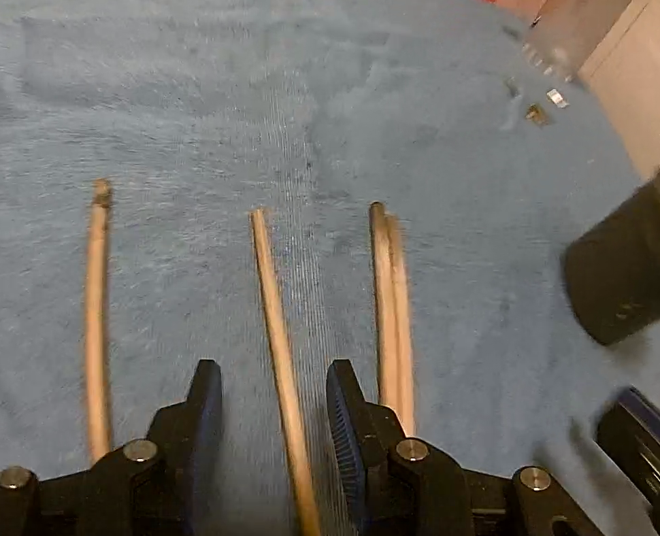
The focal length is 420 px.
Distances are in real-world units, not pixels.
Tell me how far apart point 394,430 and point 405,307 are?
0.088 meters

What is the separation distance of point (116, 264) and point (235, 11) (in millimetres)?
206

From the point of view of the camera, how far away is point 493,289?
0.671ft

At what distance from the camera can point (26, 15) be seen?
19.0cm

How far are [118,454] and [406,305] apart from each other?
13.3 cm

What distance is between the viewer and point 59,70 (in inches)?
6.98

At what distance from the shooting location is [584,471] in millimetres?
177

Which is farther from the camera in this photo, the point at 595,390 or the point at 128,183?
the point at 595,390

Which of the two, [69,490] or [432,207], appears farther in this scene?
[432,207]

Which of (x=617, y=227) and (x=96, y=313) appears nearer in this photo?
(x=96, y=313)

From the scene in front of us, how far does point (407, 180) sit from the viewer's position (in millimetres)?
217

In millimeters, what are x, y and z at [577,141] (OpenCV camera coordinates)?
(233, -113, 325)

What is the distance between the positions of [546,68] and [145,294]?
1.530ft

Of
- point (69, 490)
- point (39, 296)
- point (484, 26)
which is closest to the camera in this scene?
point (69, 490)

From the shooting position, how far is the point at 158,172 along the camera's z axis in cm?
17.0

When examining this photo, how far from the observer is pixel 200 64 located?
20.9 cm

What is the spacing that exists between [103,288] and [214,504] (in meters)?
0.088

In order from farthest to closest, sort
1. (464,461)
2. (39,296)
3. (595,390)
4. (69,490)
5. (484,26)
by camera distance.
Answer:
1. (484,26)
2. (595,390)
3. (464,461)
4. (39,296)
5. (69,490)

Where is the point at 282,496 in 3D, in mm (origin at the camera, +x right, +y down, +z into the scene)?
(-14, 80, 130)

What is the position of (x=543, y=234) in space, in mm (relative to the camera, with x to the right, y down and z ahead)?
(137, -21, 241)

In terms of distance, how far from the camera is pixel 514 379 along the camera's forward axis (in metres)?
0.185

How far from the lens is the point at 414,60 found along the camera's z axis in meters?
0.282

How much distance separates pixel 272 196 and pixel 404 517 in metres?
0.145
